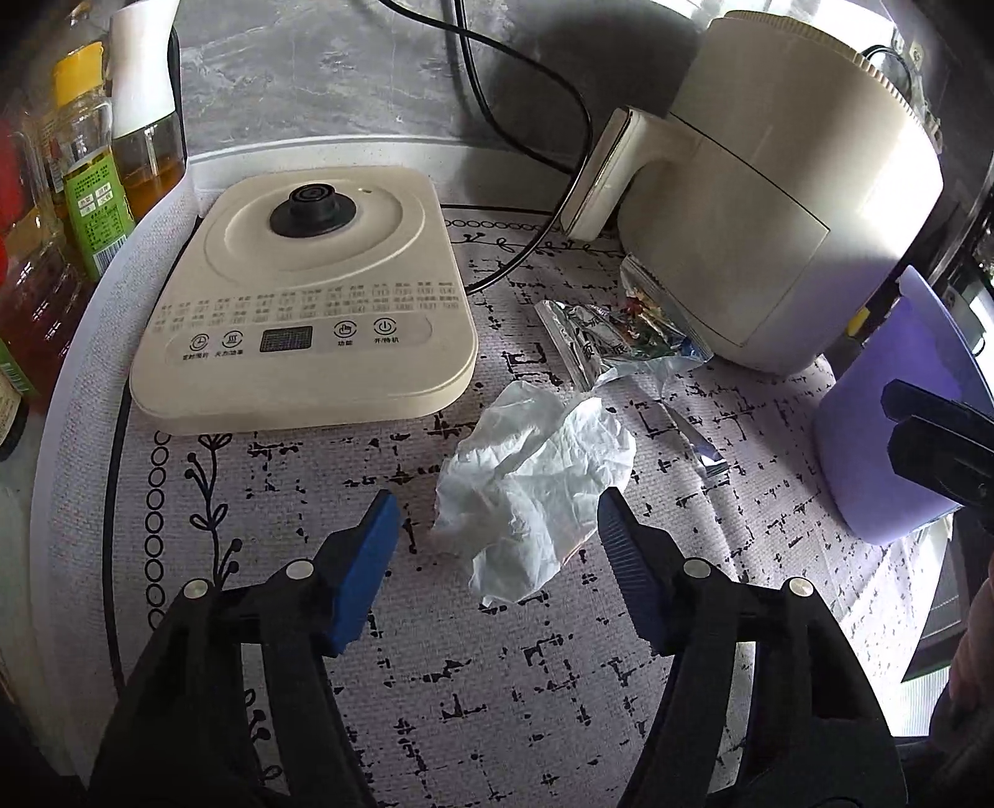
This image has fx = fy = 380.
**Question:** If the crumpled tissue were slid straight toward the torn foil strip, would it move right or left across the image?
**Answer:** right

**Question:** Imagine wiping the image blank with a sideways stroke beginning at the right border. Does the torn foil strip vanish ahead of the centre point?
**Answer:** yes

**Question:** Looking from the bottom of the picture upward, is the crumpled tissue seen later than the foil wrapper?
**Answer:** no

